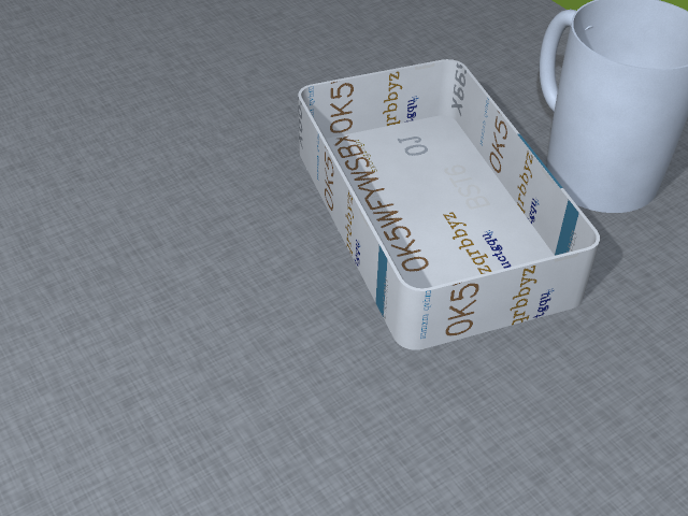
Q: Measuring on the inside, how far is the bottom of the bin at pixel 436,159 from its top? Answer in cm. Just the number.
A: 4.3
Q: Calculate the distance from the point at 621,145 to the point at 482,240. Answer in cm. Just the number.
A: 9.4
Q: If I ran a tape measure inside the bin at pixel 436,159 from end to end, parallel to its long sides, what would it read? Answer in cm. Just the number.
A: 18.1
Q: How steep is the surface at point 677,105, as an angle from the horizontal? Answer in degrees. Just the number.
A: 89
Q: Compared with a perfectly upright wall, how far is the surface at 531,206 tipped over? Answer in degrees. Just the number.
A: 0
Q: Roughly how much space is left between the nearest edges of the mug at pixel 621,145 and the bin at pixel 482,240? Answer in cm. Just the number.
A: 2.5
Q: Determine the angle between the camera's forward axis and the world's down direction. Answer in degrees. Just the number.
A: 45
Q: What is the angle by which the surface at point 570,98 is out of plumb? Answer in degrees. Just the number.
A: 1
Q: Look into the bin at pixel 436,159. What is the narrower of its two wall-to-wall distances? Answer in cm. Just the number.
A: 10.7
